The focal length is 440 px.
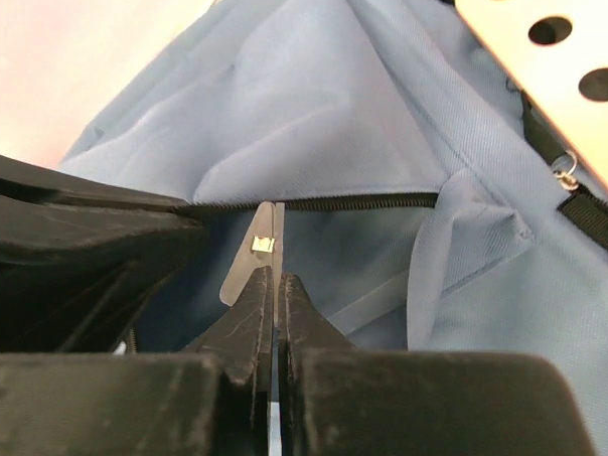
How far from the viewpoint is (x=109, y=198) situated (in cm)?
12.3

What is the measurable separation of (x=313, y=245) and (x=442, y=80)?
105 mm

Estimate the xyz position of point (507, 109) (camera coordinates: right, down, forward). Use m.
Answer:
(0.106, -0.062, 0.230)

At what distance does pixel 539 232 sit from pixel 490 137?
4.8 centimetres

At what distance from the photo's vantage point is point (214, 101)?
246 mm

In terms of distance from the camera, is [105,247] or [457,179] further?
[457,179]

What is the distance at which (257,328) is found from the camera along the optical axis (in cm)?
9.2

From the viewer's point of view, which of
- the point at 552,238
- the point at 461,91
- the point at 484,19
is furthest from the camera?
the point at 484,19

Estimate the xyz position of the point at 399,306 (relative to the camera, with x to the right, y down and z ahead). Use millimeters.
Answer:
(47, 39, 220)

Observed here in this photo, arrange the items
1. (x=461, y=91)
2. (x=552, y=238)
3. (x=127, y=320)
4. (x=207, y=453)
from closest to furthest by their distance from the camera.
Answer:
(x=207, y=453) → (x=127, y=320) → (x=552, y=238) → (x=461, y=91)

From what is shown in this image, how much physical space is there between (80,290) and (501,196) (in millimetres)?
167

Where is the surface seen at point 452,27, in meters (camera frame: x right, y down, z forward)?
(0.087, -0.117, 0.258)

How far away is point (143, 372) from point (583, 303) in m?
0.198

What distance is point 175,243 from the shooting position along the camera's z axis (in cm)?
13.7

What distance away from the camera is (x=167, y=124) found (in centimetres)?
22.7

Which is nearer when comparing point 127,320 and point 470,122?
point 127,320

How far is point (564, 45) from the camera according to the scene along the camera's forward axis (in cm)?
22.4

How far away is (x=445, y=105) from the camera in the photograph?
21.2 cm

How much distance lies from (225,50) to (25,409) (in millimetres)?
274

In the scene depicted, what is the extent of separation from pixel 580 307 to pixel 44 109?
0.489m

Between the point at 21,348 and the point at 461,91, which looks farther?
the point at 461,91

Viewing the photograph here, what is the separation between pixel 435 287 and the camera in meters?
0.171

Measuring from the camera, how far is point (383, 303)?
223mm
